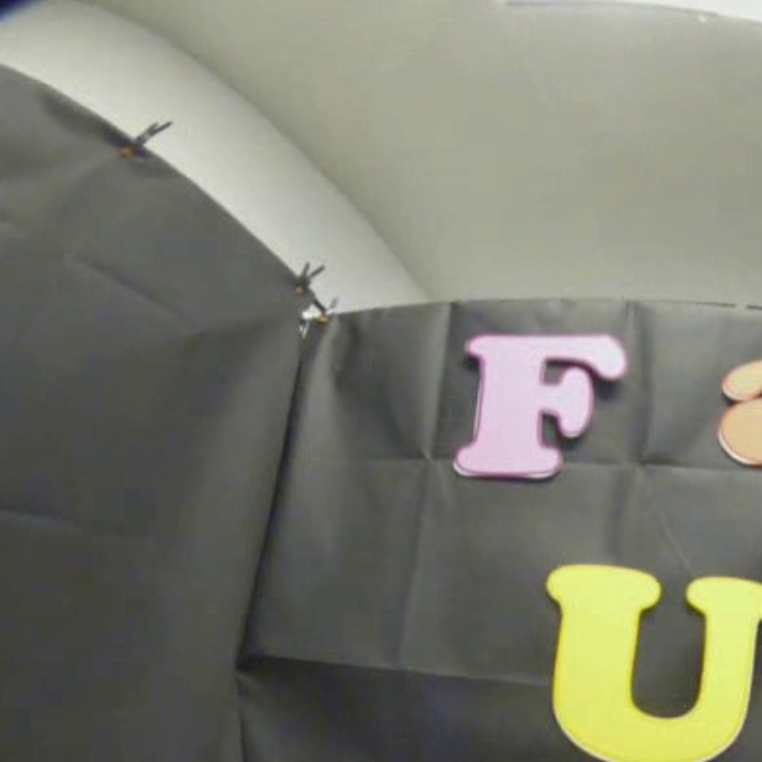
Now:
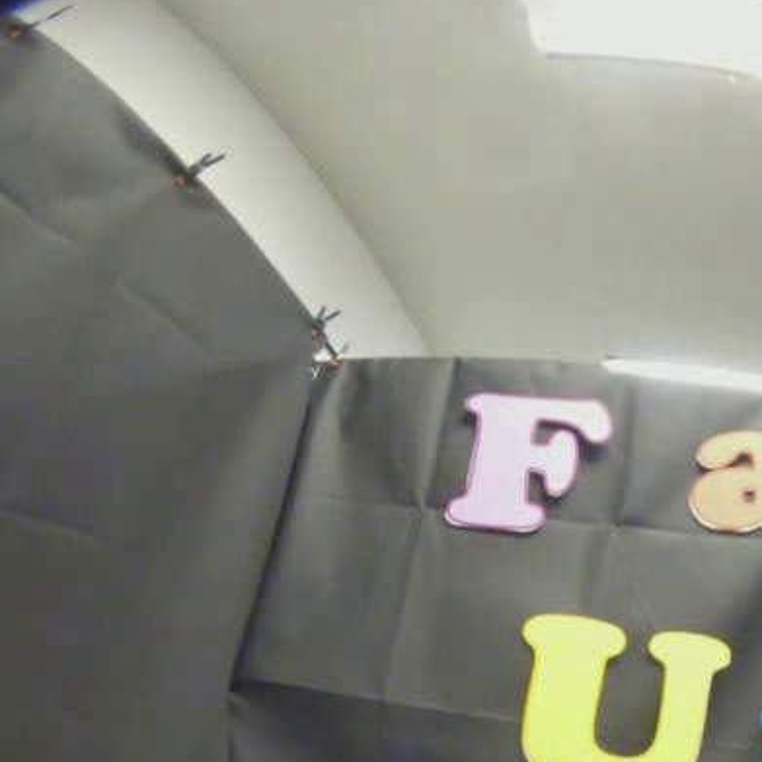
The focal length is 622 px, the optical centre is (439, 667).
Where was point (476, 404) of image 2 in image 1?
[478, 347]
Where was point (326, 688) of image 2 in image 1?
[340, 661]
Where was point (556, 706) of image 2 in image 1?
[588, 665]
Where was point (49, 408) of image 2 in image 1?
[4, 392]
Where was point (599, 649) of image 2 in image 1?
[631, 601]
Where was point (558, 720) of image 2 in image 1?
[591, 680]
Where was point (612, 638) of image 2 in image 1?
[645, 587]
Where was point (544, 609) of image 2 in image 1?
[569, 559]
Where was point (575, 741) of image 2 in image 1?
[611, 703]
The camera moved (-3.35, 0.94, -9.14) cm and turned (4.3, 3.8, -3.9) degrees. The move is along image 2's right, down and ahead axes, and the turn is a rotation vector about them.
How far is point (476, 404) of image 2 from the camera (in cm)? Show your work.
Match in image 1: (478, 347)
Lens distortion: too large to triangulate
Depth by eye: about 126.6 cm
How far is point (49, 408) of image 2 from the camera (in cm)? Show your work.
Match in image 1: (4, 392)
Lens distortion: too large to triangulate
Depth by eye: about 66.2 cm
